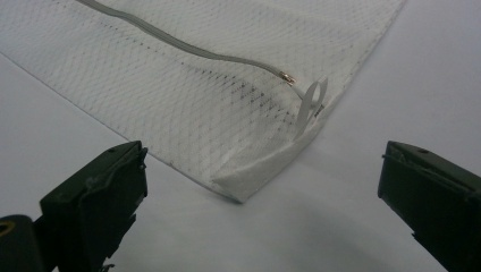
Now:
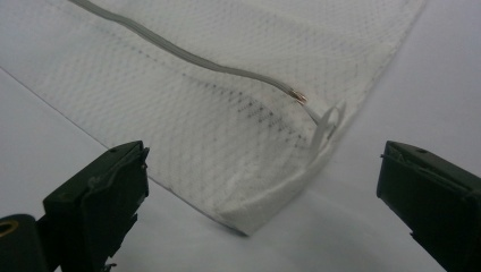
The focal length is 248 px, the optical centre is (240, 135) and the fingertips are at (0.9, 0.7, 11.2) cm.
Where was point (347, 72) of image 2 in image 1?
[334, 57]
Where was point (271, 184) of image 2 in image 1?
[261, 154]
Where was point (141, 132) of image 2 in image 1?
[143, 114]
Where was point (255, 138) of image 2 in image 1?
[248, 117]
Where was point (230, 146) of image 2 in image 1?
[225, 124]
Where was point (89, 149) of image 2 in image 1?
[95, 132]
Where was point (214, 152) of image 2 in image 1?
[211, 129]
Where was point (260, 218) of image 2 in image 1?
[252, 185]
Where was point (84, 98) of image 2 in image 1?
[91, 86]
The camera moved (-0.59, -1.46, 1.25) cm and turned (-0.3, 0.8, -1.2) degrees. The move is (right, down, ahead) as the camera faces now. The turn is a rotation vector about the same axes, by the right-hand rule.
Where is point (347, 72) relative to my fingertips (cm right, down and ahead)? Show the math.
In image 1: (334, 57)
Lens distortion: small
With the camera's turn undone = (334, 57) rotated by (0.3, -0.8, 1.2) degrees = (332, 58)
Disparity in x = 332 − 347 = -15 px
Pixels from centre = 332 − 240 = 92 px
Depth = (focal length × move right − pixels from centre × move ahead) / disparity = (248 × (-0.59) − 92 × 1.25) / (-15) = (-146.32 − 115) / (-15) = -261.32 / (-15) = 17.4 cm
Right of the camera = (x − centre x) × depth / focal length = (347 − 240) × 17.4 / 248 = 7.5 cm
Down from the camera = (y − centre y) × depth / focal length = (72 − 135) × 17.4 / 248 = -4.4 cm
Offset = (right, down, depth) − fingertips = (7.5, -4.4, 17.4) − (0.9, 0.7, 11.2) = (6.6, -5.1, 6.2) cm
Would the fingertips close on that exact spot? no
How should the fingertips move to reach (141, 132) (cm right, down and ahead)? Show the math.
In image 1: (143, 114)
Lens distortion: small
With the camera's turn undone = (143, 114) rotated by (0.3, -0.8, 1.2) degrees = (139, 110)
Disparity in y = 110 − 132 = -22 px
Pixels from centre = 110 − 135 = -25 px
Depth = (focal length × move down − pixels from centre × move ahead) / disparity = (248 × (-1.46) − (-25) × 1.25) / (-22) = (-362.08 − (-31.25)) / (-22) = -330.83 / (-22) = 15.0 cm
Right of the camera = (x − centre x) × depth / focal length = (141 − 240) × 15.0 / 248 = -6.0 cm
Down from the camera = (y − centre y) × depth / focal length = (132 − 135) × 15.0 / 248 = -0.2 cm
Offset = (right, down, depth) − fingertips = (-6.0, -0.2, 15.0) − (0.9, 0.7, 11.2) = (-6.9, -0.9, 3.8) cm
Would the fingertips close on that exact spot? no
